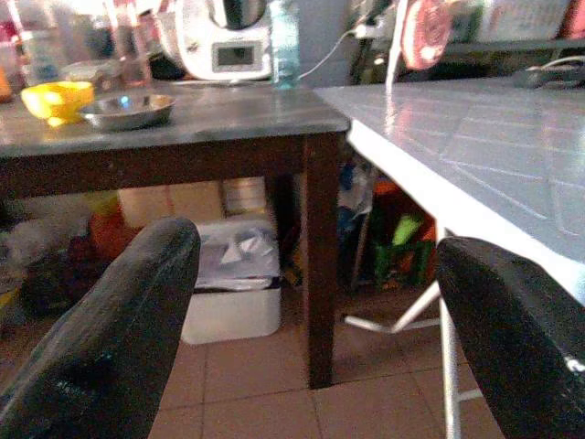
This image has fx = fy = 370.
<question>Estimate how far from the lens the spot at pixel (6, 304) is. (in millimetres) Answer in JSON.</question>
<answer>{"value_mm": 1078}</answer>
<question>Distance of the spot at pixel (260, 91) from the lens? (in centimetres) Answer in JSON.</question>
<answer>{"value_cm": 85.0}</answer>
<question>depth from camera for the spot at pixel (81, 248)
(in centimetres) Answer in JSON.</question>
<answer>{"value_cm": 120.5}</answer>
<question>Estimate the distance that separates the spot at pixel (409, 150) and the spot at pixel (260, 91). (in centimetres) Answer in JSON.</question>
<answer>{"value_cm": 49.1}</answer>
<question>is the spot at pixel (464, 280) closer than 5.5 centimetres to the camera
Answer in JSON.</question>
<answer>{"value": false}</answer>
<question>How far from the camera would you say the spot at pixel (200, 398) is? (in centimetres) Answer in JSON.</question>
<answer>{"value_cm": 98.0}</answer>
